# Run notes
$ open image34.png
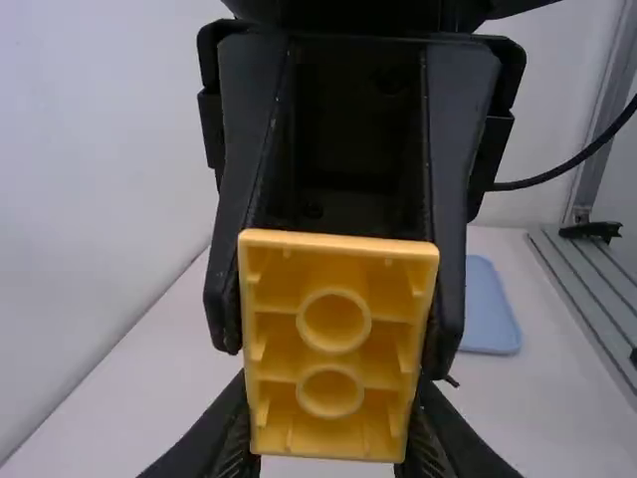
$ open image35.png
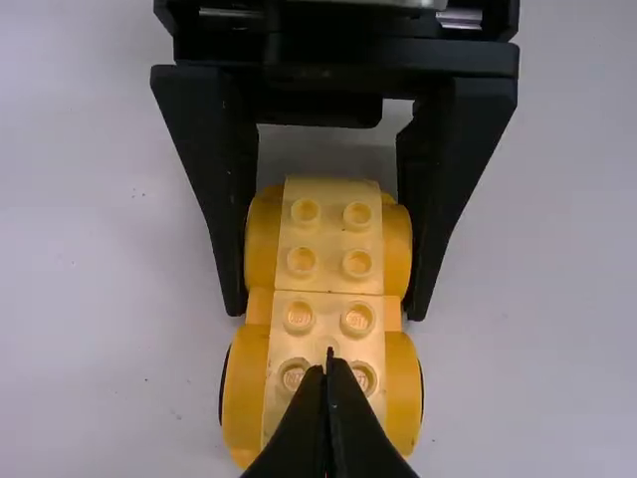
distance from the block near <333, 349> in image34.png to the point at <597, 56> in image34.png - 35.0 inches
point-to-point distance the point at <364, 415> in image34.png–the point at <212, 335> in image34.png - 1.5 inches
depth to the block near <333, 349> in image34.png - 2.8 inches
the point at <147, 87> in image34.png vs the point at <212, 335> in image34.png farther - the point at <147, 87> in image34.png
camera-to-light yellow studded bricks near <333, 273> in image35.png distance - 4.5 inches
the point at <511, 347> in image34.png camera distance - 21.1 inches
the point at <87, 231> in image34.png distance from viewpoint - 20.0 inches
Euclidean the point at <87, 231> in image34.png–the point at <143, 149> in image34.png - 6.6 inches
